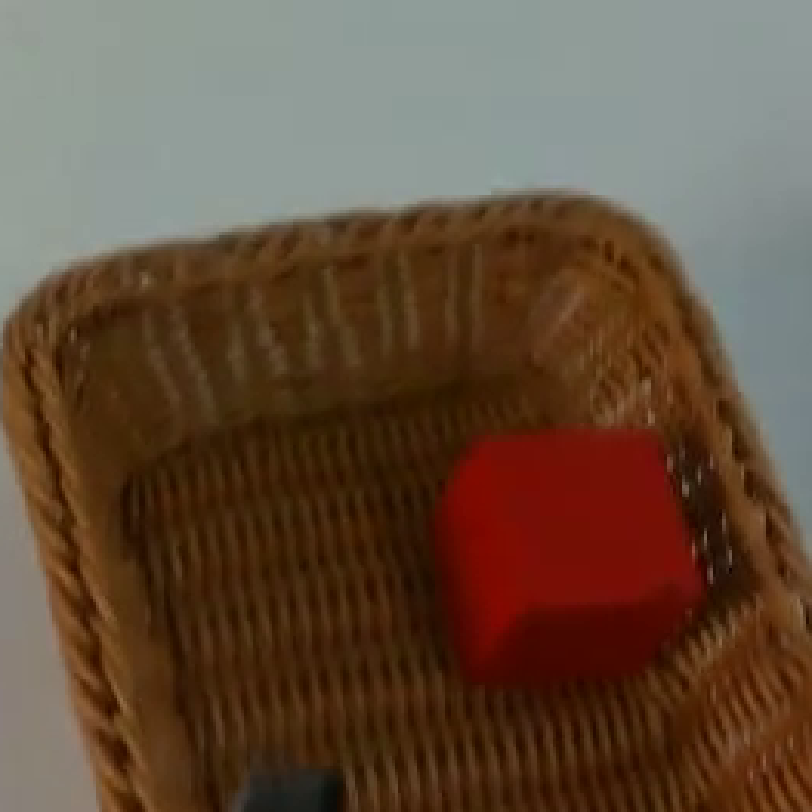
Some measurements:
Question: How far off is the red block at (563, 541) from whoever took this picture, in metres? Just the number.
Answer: 0.468

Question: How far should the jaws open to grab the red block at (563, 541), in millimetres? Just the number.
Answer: 64

